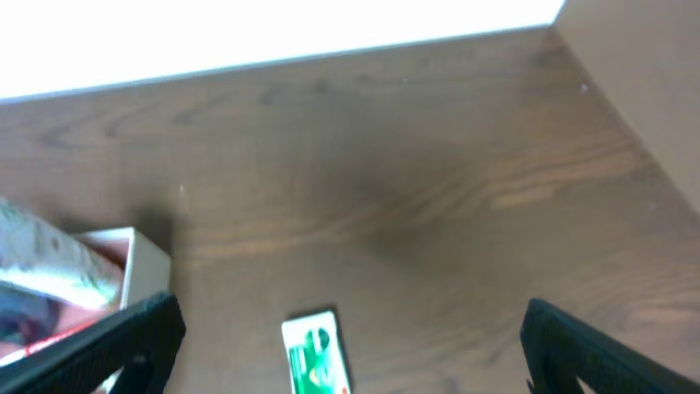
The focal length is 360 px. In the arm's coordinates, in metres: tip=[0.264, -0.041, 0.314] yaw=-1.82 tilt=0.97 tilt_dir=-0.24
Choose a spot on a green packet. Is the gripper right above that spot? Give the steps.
Green packet: pixel (310, 332)
Where the gripper would land: (352, 388)
Gap right in the image ≈ -0.044 m
Gap up in the image ≈ 0.051 m
Image right, in the arm's axes = (cos(yaw), sin(yaw)) = (cos(-1.82), sin(-1.82)) = (-0.247, -0.969)
Image up, in the arm's axes = (-sin(yaw), cos(yaw)) = (0.969, -0.247)
Move = gap right × image right + gap up × image up = -0.044 × (-0.247, -0.969) + 0.051 × (0.969, -0.247) = (0.060, 0.030) m
Target = tip + move = (0.264, -0.041) + (0.060, 0.030) = (0.324, -0.011) m
Distance to move = √(0.060² + 0.030²) = 0.067 m
Lined up (within 0.02 m)? 0.067 ≥ 0.02, so no
